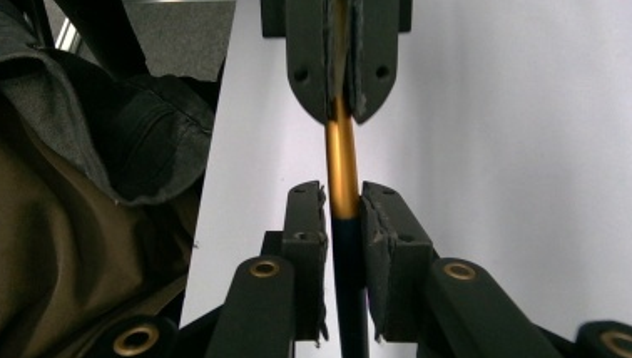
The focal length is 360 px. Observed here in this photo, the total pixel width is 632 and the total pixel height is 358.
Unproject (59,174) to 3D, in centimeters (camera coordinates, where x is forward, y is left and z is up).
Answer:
(25.7, 18.8, 0.3)

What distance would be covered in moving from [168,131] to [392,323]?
0.260 metres

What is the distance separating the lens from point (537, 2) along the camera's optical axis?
22.4cm

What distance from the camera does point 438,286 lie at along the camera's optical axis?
0.064 metres

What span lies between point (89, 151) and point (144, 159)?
0.156ft

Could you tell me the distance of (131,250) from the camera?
269 millimetres

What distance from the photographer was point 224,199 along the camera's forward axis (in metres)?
0.193

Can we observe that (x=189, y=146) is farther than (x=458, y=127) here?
Yes

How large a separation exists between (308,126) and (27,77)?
192mm

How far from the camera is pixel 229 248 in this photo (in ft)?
0.601

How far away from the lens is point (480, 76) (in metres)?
0.208

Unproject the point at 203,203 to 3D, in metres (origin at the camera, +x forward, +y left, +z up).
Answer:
(0.193, 0.061, -0.013)

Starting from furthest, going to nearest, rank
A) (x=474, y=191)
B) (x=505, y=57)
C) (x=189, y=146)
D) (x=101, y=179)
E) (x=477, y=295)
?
(x=189, y=146) → (x=101, y=179) → (x=505, y=57) → (x=474, y=191) → (x=477, y=295)

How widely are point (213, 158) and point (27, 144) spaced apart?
0.495 feet

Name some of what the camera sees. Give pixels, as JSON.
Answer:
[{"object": "pen-like stick", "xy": [343, 166]}]

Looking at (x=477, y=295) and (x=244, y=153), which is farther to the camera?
(x=244, y=153)

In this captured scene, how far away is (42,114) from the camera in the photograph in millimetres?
238

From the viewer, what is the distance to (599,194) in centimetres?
17.8
